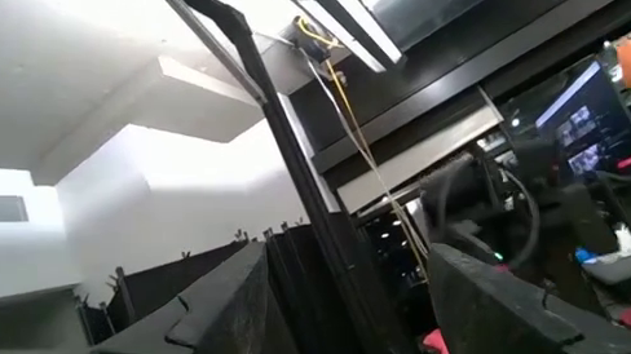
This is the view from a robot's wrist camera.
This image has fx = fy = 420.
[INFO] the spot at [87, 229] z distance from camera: 342.8 cm.
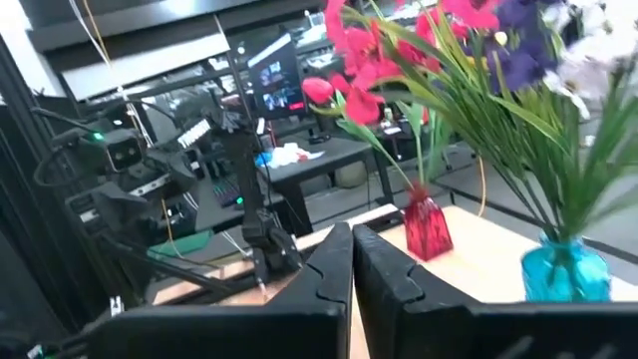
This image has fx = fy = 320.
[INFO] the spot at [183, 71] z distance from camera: 333.6 cm.
